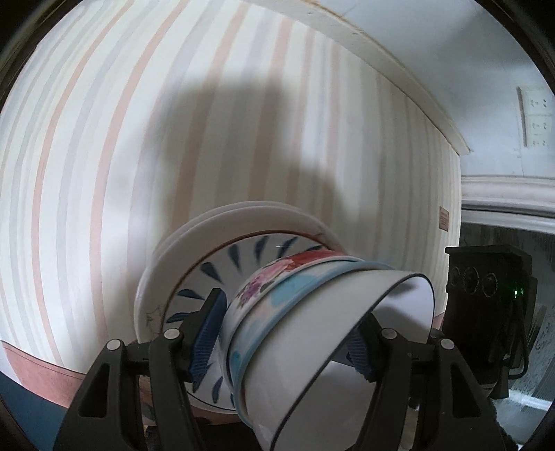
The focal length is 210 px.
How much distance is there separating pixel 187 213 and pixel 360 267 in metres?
0.161

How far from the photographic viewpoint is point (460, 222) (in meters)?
0.523

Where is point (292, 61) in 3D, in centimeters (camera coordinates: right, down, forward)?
(1.9, -23.7, 21.7)

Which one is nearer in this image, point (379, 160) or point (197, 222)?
point (197, 222)

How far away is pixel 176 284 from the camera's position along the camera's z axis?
146mm

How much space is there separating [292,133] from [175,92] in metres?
0.142

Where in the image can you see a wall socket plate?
(534,121)

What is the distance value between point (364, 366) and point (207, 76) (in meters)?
0.280

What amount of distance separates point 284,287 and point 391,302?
0.275 ft

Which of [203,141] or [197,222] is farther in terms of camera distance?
[203,141]

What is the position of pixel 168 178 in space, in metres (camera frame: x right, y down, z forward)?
(-0.105, -0.055, 0.180)

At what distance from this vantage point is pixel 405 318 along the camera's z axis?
12.0 centimetres

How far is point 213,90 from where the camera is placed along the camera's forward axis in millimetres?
185

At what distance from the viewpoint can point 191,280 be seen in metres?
0.151

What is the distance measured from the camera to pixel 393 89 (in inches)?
11.30

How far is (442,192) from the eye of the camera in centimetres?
41.9

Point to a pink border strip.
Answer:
[37, 374]

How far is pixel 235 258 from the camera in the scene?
16.3cm

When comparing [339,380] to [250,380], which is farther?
[339,380]
